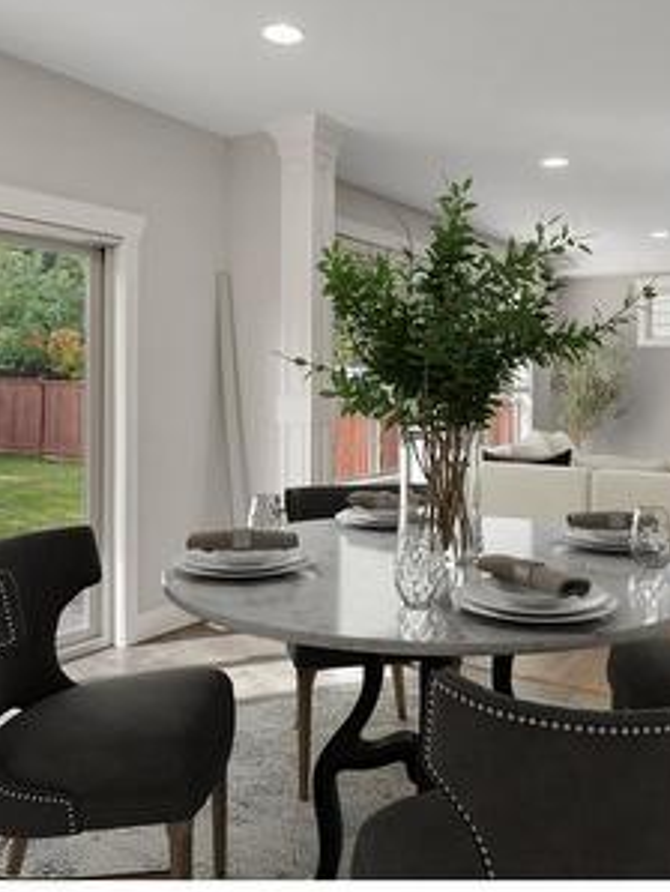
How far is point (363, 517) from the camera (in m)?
2.381
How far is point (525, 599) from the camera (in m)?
1.536
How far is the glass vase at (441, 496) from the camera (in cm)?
180.1
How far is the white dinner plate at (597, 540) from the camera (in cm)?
206.2
